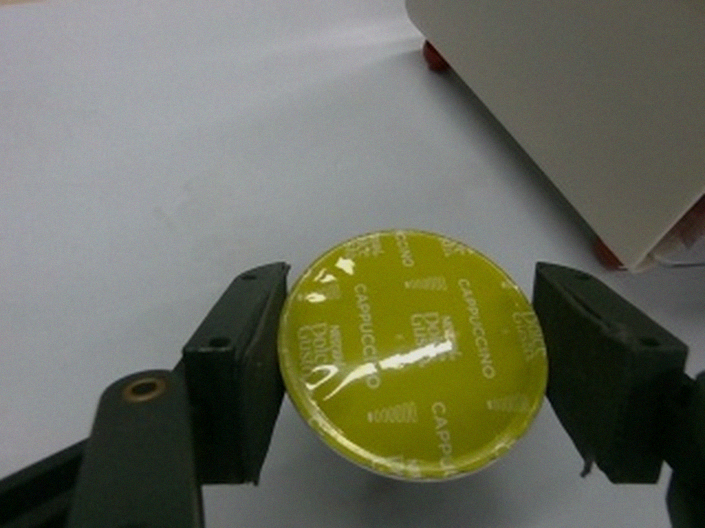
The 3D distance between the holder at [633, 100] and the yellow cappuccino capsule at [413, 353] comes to 94 millimetres.
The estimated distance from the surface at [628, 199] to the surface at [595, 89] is 33 millimetres.
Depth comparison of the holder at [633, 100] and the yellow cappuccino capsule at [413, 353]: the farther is the holder.
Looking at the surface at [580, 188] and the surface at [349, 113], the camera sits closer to the surface at [580, 188].
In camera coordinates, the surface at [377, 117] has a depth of 206 millimetres.
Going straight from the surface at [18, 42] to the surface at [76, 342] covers 171 millimetres.
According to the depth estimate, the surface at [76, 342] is 144 millimetres from the camera.
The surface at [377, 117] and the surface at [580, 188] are 92 millimetres apart.
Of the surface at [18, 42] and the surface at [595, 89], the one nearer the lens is the surface at [595, 89].
